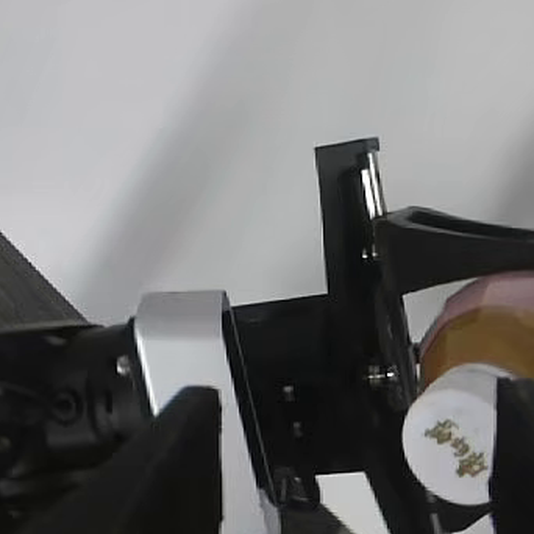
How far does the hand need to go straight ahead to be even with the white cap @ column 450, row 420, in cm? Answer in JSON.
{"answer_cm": 4.6}
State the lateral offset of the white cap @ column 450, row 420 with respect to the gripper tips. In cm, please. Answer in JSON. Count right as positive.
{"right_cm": 2.2}
